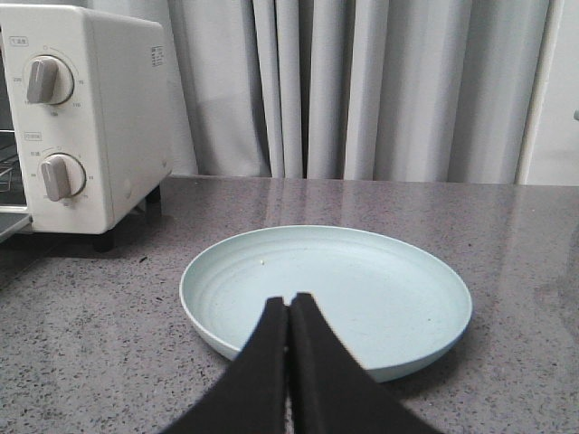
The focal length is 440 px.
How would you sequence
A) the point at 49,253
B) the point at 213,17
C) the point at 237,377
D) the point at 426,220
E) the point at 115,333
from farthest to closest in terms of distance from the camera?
the point at 213,17, the point at 426,220, the point at 49,253, the point at 115,333, the point at 237,377

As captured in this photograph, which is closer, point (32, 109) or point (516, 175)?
point (32, 109)

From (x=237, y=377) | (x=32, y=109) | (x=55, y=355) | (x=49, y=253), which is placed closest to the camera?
(x=237, y=377)

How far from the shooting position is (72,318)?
12.09 inches

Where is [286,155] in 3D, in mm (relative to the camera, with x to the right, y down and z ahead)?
(-10, -80, 675)

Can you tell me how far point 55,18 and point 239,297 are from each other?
24.3 centimetres

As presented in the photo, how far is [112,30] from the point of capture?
37.1cm

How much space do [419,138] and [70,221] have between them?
0.50 meters

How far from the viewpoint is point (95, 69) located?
1.118 feet

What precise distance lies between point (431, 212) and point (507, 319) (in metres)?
0.23

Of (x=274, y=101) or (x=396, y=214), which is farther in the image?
(x=274, y=101)

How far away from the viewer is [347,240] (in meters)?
0.40

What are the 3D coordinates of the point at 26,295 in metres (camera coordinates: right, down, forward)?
(-0.199, 0.066, 0.334)

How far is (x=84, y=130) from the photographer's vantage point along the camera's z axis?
348 mm

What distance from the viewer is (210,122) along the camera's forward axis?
69.1cm

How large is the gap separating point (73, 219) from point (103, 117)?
89 millimetres

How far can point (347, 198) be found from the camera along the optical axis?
582 mm

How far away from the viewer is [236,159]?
702 millimetres

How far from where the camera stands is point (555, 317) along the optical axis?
1.066 ft

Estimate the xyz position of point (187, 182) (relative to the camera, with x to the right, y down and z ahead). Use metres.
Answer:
(-0.150, -0.036, 0.633)

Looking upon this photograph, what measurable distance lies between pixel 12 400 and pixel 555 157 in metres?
0.71

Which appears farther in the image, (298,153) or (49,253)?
(298,153)

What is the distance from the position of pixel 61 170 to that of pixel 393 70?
0.49m
